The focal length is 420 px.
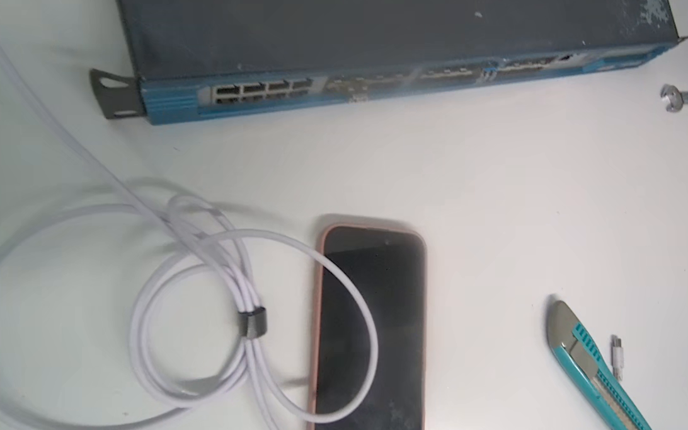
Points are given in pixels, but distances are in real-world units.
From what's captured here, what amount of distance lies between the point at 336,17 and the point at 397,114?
0.077 metres

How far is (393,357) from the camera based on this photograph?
0.864ft

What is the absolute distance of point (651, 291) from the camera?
0.355 m

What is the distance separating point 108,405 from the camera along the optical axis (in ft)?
0.745

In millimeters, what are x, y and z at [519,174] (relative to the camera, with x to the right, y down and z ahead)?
(145, -31, 332)

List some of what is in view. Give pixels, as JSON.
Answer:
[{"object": "cable", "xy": [246, 290]}]

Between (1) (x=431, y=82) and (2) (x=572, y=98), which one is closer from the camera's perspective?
(1) (x=431, y=82)

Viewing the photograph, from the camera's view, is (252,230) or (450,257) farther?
(450,257)

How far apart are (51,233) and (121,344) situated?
0.062m

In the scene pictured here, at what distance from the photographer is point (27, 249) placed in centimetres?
23.1

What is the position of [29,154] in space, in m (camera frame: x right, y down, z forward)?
(-0.155, -0.028, 0.239)

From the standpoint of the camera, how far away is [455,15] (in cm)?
28.4

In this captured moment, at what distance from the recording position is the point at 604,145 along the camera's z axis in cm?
36.7

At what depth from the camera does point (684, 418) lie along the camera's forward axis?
0.342 meters

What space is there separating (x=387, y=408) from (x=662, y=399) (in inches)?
10.83

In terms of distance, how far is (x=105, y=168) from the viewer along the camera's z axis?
0.801 ft

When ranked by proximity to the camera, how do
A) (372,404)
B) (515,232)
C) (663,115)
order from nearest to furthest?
1. (372,404)
2. (515,232)
3. (663,115)

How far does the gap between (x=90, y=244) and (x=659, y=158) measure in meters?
0.477
